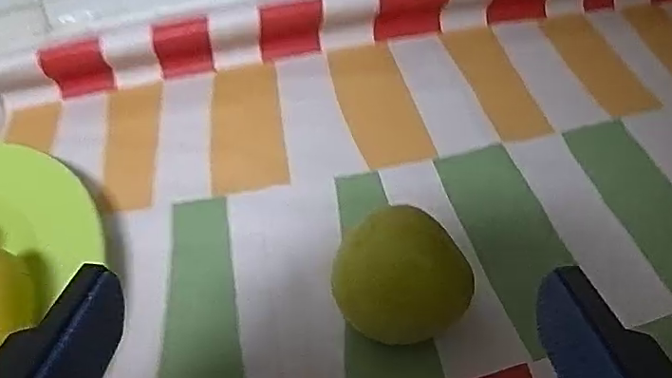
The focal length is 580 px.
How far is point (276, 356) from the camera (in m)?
0.203
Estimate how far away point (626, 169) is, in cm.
25.9
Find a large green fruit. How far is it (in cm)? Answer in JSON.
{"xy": [403, 274], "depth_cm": 18.1}
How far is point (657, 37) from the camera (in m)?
0.347
